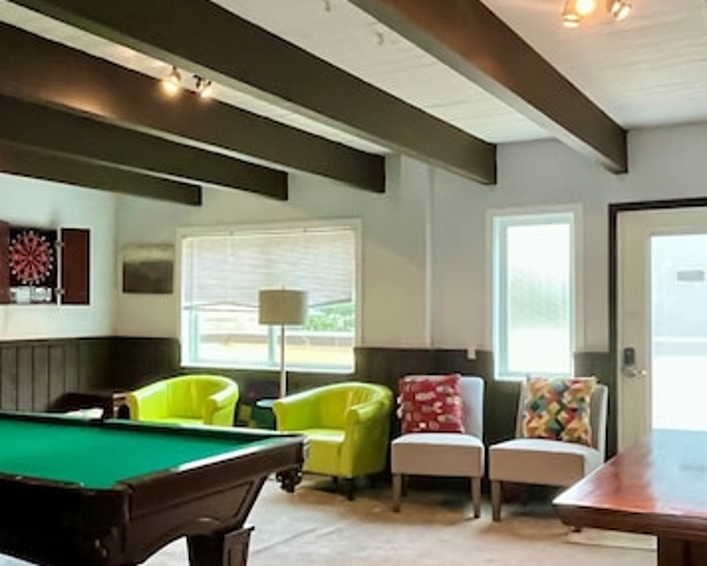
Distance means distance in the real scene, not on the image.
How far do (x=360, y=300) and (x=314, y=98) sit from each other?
2.89 meters

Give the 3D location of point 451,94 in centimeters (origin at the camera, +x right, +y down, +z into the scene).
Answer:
(54, -104, 466)

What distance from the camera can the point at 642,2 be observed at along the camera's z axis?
11.0ft

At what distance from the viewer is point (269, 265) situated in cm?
712

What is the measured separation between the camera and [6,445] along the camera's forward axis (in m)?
3.63

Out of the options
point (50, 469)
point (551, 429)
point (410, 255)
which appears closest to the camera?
point (50, 469)

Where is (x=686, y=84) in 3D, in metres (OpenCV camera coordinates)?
(1.78, -1.06, 4.56)

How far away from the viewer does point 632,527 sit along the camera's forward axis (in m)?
1.71

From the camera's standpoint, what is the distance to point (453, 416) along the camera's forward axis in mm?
5755

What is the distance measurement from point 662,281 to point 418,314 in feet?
5.83

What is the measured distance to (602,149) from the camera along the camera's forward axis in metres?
5.15

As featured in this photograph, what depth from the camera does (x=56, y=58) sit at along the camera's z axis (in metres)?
3.77

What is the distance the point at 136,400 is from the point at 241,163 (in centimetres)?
201

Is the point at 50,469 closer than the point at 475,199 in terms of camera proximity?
Yes

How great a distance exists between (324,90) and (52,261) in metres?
3.77

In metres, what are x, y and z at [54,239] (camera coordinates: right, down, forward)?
(-2.49, -0.36, 6.93)

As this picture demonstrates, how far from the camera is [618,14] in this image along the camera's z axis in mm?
3138

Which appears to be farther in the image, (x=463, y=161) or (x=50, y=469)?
(x=463, y=161)

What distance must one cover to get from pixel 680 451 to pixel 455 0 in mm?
1737

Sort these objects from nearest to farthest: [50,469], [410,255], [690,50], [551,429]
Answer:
[50,469], [690,50], [551,429], [410,255]

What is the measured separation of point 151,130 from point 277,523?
8.23ft

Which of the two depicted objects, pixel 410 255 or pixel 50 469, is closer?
pixel 50 469

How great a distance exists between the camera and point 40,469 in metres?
3.03
